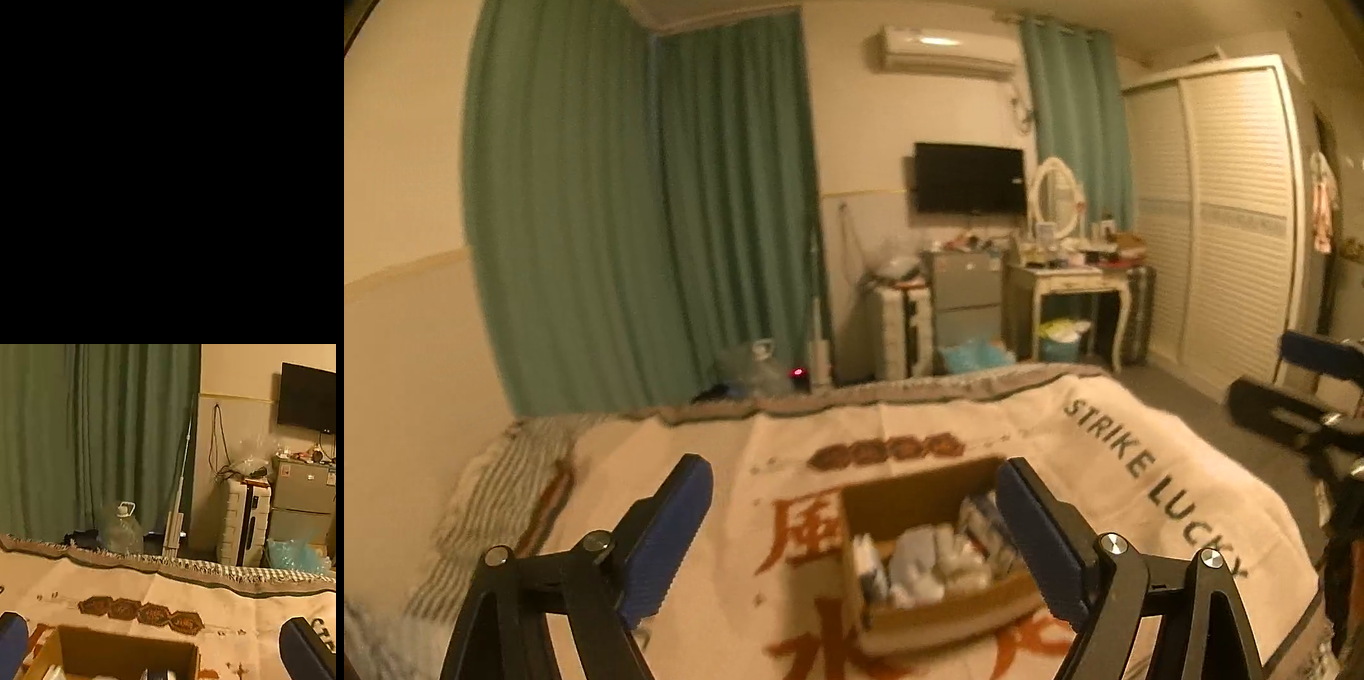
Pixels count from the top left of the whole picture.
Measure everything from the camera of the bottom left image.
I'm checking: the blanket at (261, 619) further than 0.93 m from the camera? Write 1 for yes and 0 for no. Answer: 0
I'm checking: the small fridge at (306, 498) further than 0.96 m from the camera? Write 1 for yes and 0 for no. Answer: 1
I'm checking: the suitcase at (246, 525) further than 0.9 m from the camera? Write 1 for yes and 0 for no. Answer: 1
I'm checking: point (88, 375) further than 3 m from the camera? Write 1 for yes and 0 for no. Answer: 0
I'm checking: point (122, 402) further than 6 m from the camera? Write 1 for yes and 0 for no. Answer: 0
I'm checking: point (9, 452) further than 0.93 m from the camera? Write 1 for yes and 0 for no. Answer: 1
